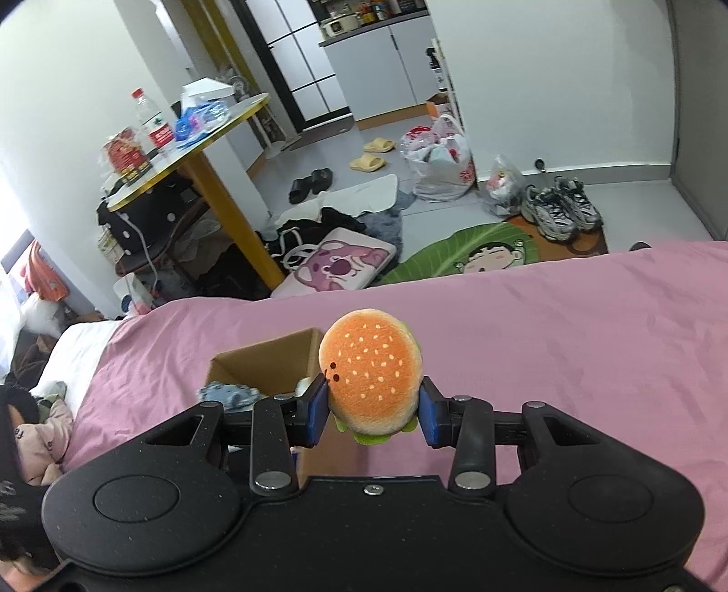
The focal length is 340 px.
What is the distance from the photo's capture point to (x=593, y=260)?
0.352 meters

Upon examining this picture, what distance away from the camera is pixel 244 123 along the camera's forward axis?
2.376m

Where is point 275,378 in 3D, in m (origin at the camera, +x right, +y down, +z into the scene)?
(-0.115, 0.090, 0.377)

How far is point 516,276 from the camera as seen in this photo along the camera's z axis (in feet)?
1.261

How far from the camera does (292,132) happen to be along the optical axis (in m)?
2.791

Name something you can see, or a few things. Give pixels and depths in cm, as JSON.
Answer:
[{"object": "pink bear cushion", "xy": [339, 267], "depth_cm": 111.7}, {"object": "green leaf mat", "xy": [478, 253], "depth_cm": 108.3}, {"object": "burger plush", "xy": [371, 378], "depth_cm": 11.9}]

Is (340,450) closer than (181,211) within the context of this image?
Yes

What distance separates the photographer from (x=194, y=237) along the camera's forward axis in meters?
1.467

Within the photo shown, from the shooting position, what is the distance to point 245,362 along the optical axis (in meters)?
0.361

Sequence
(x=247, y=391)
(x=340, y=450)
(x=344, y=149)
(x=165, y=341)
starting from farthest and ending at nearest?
(x=344, y=149) > (x=165, y=341) > (x=247, y=391) > (x=340, y=450)

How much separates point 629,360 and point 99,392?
0.923 metres

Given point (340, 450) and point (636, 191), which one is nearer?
point (340, 450)

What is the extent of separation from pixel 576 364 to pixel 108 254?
1698 millimetres

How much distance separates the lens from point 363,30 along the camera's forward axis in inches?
67.64

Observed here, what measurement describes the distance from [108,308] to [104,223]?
472 mm

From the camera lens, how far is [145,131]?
67.4cm

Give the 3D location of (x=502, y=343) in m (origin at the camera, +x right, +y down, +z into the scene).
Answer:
(0.134, 0.045, 0.337)

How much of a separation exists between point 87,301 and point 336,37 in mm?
2309
